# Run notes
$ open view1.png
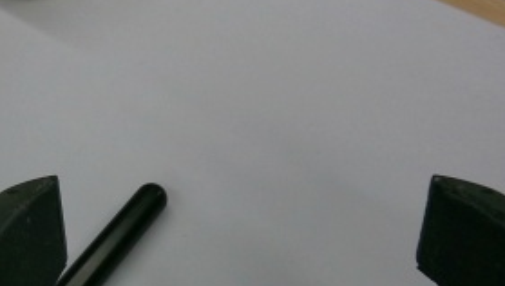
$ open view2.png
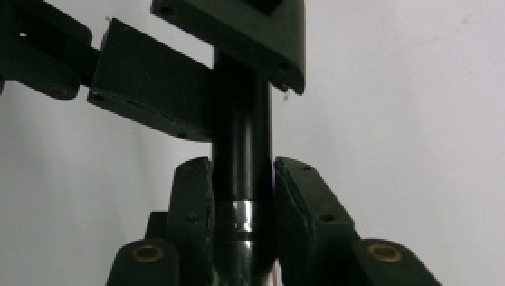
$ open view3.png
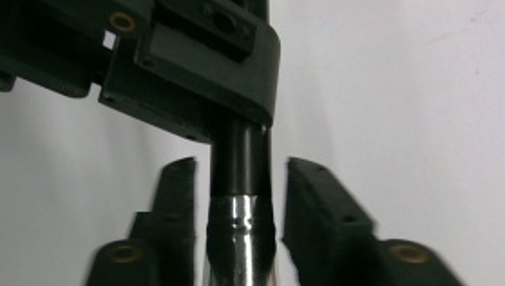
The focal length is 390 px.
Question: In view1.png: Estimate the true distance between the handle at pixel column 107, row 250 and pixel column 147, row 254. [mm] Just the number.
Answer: 23

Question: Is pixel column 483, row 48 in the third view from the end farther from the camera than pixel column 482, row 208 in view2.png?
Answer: Yes

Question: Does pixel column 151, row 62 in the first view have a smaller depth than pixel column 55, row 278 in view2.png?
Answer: No

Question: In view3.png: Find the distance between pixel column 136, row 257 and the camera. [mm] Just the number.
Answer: 64

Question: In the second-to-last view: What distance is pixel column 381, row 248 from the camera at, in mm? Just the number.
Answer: 74

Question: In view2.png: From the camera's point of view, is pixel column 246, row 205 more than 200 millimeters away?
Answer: No

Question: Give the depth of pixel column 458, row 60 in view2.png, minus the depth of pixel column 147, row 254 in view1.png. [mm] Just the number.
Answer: 112

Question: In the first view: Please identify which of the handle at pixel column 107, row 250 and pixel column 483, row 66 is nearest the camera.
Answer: handle at pixel column 107, row 250

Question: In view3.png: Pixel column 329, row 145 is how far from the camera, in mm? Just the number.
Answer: 250

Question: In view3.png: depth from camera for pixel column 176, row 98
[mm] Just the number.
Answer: 94

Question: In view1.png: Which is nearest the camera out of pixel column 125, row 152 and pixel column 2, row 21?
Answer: pixel column 125, row 152

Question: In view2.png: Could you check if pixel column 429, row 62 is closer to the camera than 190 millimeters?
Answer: No

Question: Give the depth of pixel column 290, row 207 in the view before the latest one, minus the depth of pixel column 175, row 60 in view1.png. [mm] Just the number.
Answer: -184

